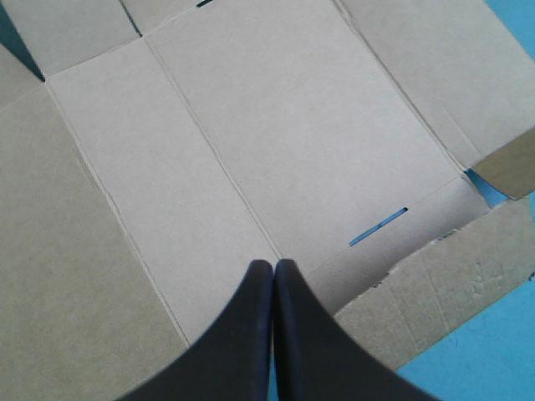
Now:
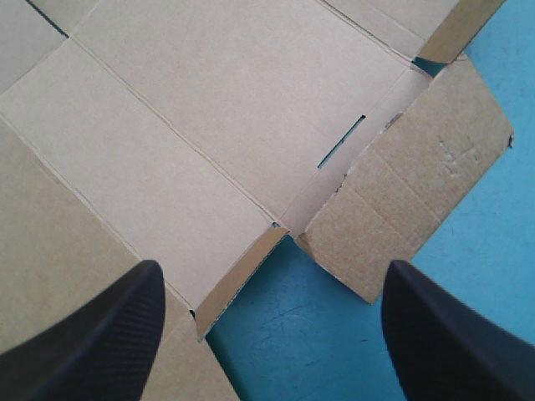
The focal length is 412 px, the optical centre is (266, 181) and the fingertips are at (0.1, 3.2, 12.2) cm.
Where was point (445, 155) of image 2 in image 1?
[476, 276]
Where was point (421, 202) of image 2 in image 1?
[441, 312]
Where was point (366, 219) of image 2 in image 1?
[390, 317]
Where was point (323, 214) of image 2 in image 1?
[356, 304]
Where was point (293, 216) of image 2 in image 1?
[312, 284]
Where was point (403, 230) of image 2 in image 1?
[416, 334]
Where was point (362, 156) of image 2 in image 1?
[408, 260]
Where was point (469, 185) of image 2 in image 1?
[485, 305]
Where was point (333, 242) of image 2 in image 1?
[354, 332]
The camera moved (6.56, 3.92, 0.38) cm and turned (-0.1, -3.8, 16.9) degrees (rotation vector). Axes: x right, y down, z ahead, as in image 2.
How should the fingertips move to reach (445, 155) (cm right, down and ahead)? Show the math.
In image 1: (476, 276)
Lens distortion: small
With the camera's turn undone = (476, 276) rotated by (0.1, 3.8, -16.9) degrees = (531, 207)
Parallax in x = 531 - 445 = 86 px
Pixels from centre = 531 - 266 = 265 px
Depth = (focal length · move right - pixels from centre · move ahead) / parallax = (412 · 6.56 - 265 · 0.38) / 86 = (2702.72 - 100.7) / 86 = 2602.02 / 86 = 30.3 cm
Right of the camera ≈ 13.0 cm
Down from the camera ≈ -1.8 cm
Offset = (right, down, depth) - fingertips = (13.0, -1.8, 30.3) - (0.1, 3.2, 12.2) = (12.9, -5.0, 18.1) cm
Between the fingers? no
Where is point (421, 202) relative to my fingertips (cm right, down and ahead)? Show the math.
In image 1: (441, 312)
Lens distortion: small
With the camera's turn undone = (441, 312) rotated by (0.1, 3.8, -16.9) degrees = (506, 253)
Parallax in x = 506 - 421 = 85 px
Pixels from centre = 506 - 266 = 240 px
Depth = (focal length · move right - pixels from centre · move ahead) / parallax = (412 · 6.56 - 240 · 0.38) / 85 = (2702.72 - 91.2) / 85 = 2611.52 / 85 = 30.7 cm
Right of the camera = (x - centre x) · depth / focal length = (421 - 266) · 30.7 / 412 = 11.5 cm
Down from the camera = (y - centre y) · depth / focal length = (202 - 181) · 30.7 / 412 = 1.6 cm
Offset = (right, down, depth) - fingertips = (11.5, 1.6, 30.7) - (0.1, 3.2, 12.2) = (11.4, -1.6, 18.5) cm
Between the fingers? no
